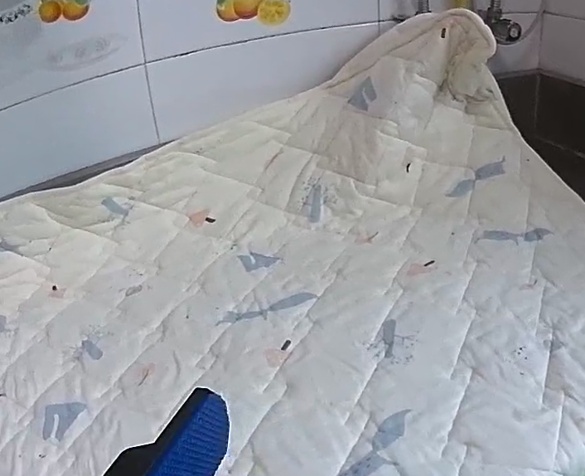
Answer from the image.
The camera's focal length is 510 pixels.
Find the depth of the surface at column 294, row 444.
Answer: about 35.8 centimetres
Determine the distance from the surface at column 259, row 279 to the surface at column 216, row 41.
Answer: about 30.5 centimetres
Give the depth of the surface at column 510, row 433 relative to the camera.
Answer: about 32.5 centimetres
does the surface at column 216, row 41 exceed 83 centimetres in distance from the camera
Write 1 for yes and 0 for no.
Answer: 0
